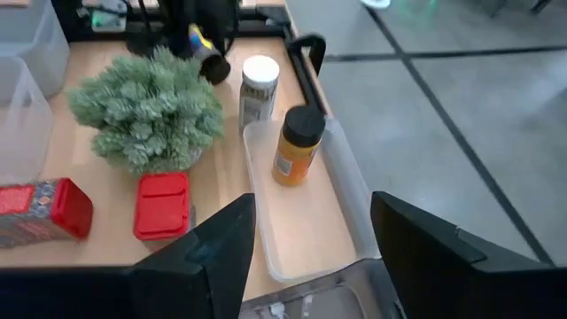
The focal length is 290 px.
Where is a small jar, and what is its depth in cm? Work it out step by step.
Position in the image: (304, 123)
Edge pixels: (279, 140), (315, 151)
Apparent span = √((315 - 279)² + (151 - 140)²) = 38 px
Real span ≈ 4.3 cm
Depth = focal length · real span / apparent span = 290 · 4.3 / 38 = 32.8 cm
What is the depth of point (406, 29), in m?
2.243
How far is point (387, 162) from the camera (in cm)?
151.2
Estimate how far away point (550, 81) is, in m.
2.130
